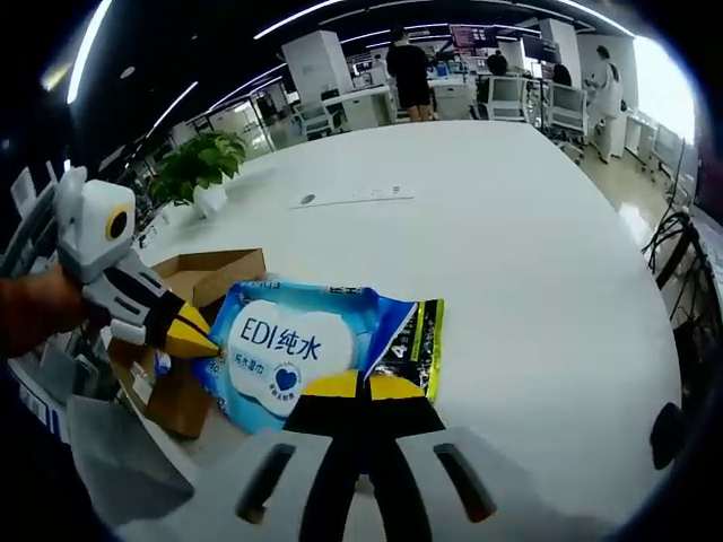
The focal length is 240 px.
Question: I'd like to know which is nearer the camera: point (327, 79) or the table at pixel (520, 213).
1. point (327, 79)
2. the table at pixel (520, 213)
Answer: 2. the table at pixel (520, 213)

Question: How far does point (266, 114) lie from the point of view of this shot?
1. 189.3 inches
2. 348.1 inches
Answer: 1. 189.3 inches

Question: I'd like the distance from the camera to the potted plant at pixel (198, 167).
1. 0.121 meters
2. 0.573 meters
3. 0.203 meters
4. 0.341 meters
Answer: 2. 0.573 meters

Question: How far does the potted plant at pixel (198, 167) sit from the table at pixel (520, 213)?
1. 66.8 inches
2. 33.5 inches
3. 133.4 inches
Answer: 2. 33.5 inches

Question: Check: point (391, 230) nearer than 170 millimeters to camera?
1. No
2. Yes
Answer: 1. No

